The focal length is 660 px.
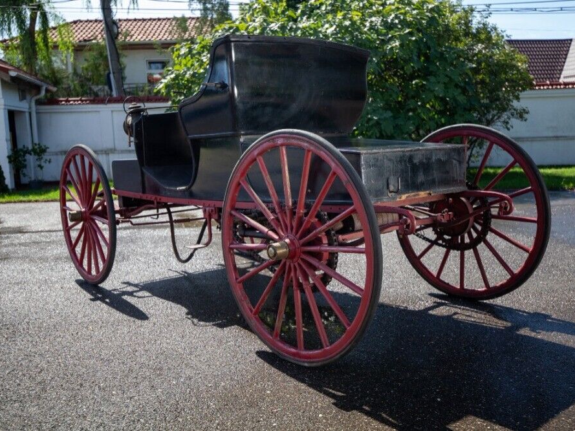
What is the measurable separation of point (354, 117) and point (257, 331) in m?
2.03

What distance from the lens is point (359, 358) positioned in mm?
4054

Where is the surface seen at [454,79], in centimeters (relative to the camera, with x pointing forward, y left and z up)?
(1182, -300, 244)

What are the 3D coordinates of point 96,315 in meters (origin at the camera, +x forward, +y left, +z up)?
(5.20, 1.50, -0.78)

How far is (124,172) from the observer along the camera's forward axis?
592cm

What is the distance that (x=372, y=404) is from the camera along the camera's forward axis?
3.39 m

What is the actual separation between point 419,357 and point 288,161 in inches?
57.1

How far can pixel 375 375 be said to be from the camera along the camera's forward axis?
3774mm

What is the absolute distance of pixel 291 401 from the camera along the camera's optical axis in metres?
3.48

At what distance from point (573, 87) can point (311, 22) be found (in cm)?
1053

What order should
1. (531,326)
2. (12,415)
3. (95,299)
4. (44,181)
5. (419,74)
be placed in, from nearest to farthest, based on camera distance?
(12,415), (531,326), (95,299), (419,74), (44,181)

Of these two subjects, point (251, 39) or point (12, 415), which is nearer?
point (12, 415)

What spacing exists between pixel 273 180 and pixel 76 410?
70.5 inches

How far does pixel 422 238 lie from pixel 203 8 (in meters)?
21.5

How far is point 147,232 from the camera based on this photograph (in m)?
9.07

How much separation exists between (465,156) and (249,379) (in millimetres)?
2141

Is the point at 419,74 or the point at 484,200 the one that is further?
the point at 419,74

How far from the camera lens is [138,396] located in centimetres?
360

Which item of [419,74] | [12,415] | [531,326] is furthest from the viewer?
[419,74]

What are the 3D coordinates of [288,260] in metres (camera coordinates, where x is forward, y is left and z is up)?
(3.90, -0.01, -0.26)

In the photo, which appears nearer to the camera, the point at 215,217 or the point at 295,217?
the point at 295,217

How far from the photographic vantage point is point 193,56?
39.2 ft

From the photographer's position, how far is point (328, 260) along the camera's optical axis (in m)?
4.05
